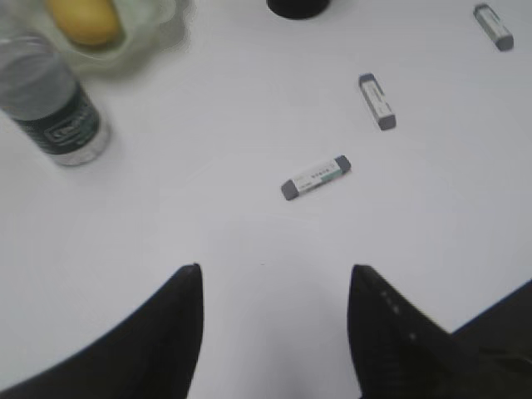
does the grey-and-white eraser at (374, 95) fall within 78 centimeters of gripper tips yes
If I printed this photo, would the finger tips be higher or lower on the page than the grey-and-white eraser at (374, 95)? lower
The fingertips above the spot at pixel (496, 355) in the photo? yes
